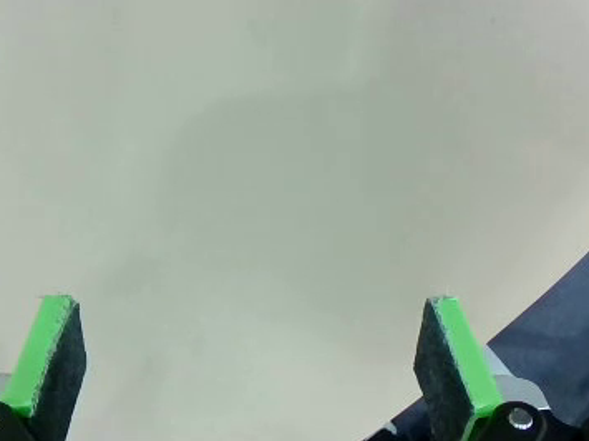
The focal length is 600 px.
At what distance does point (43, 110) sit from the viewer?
0.256m

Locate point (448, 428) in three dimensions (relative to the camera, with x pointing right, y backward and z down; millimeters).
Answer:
(31, -112, 42)

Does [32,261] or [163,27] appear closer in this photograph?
[163,27]

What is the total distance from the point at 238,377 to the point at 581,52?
0.280 metres

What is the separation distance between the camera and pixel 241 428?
0.363 meters

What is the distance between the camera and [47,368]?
0.343 ft

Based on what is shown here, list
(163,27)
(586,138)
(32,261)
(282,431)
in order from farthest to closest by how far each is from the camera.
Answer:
(282,431) → (586,138) → (32,261) → (163,27)

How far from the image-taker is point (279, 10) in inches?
10.49

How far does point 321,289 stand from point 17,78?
194mm

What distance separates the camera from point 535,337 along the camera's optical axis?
1.629 meters

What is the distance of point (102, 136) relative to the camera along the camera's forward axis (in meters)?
0.269

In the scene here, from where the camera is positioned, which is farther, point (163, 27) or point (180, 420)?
point (180, 420)

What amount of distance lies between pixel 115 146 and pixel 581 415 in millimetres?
2073

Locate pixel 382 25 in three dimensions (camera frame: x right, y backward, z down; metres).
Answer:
(0.044, -0.282, -0.095)

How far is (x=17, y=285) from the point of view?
0.288 meters

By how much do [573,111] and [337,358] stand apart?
0.207m

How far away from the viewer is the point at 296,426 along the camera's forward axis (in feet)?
1.225

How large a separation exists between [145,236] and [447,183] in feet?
0.545

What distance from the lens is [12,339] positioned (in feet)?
0.982

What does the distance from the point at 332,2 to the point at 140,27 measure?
9.1 centimetres

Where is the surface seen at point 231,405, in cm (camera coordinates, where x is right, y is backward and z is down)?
(-3.7, -35.3, 11.3)

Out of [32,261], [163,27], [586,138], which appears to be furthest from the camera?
[586,138]

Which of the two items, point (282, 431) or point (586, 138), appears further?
point (282, 431)
